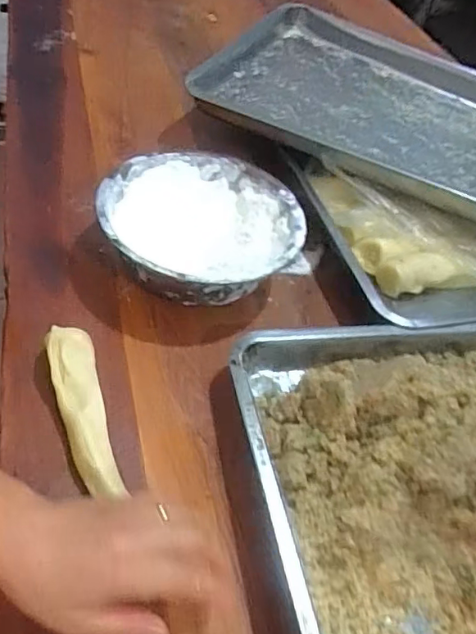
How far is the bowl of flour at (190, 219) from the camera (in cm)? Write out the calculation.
Opposite edges: (97, 224), (306, 224)
True span ≈ 24.0 cm
Span in pixels = 306 − 97 = 209 px
Focal length ≈ 520 px
Distance from the camera = focal length × true span / span in pixels = 520 × 24.0 / 209 = 59.7 cm
